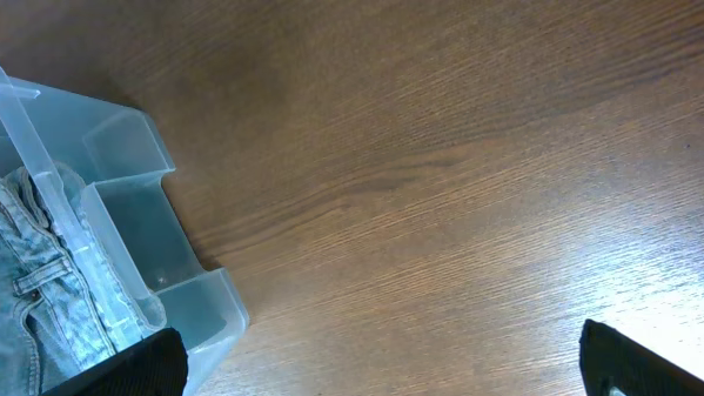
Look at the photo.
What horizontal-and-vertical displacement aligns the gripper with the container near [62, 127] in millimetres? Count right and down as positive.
-251, -4
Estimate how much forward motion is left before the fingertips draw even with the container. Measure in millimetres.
237
